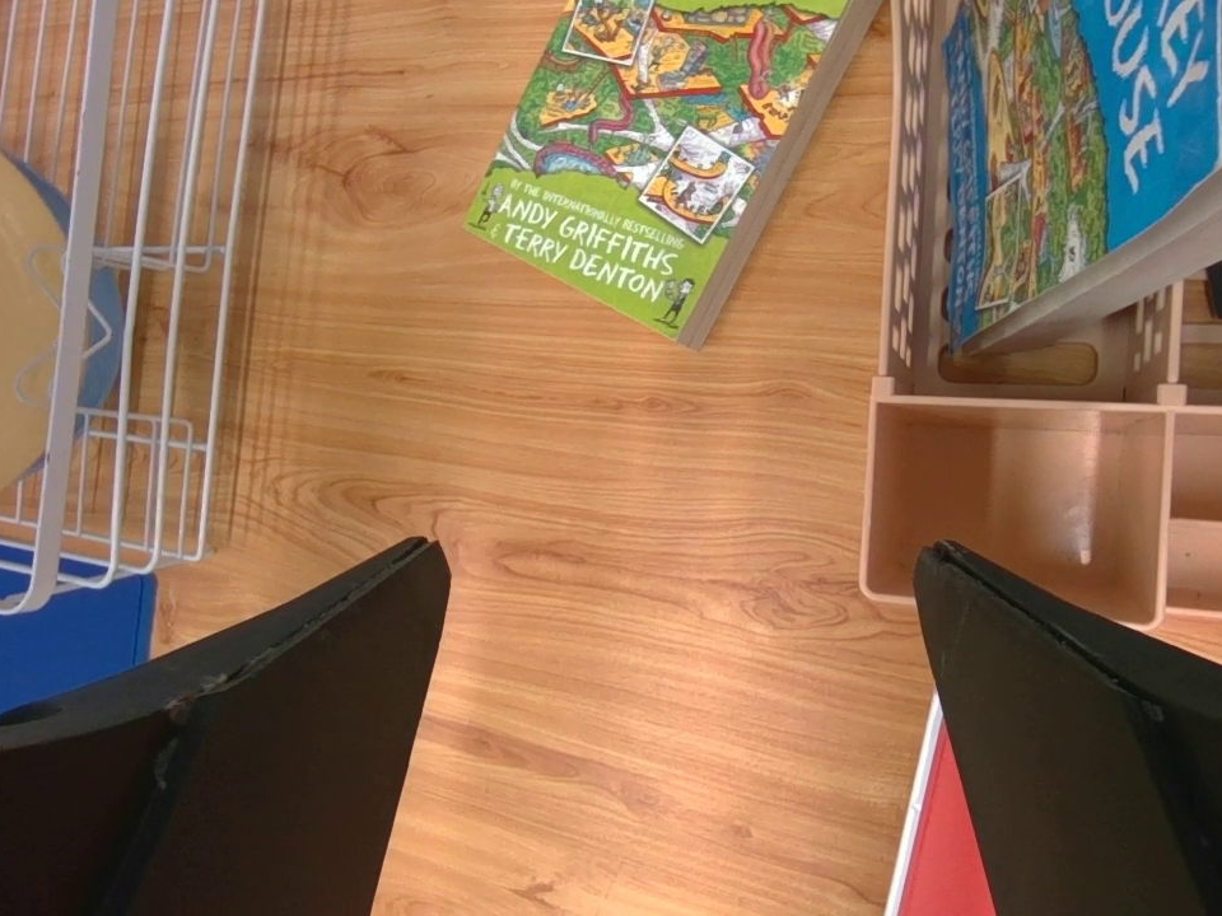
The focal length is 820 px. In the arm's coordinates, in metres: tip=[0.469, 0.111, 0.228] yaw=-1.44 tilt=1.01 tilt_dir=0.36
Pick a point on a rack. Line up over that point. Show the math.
Rack: at (85, 288)
Where the gripper would land: (853, 536)
Gap right in the picture ≈ -0.328 m
Gap up in the picture ≈ 0.114 m
Picture right, in the arm's axes = (cos(yaw), sin(yaw)) = (cos(-1.44), sin(-1.44)) = (0.130, -0.991)
Picture up, in the arm's axes = (-sin(yaw), cos(yaw)) = (0.991, 0.130)
Move = gap right × picture right + gap up × picture up = -0.328 × (0.130, -0.991) + 0.114 × (0.991, 0.130) = (0.070, 0.340) m
New position = tip + move = (0.469, 0.111) + (0.070, 0.340) = (0.539, 0.451) m
Distance to move = √(0.070² + 0.340²) = 0.347 m
Lined up to begin with (within 0.02 m)? 0.347 ≥ 0.02, so no
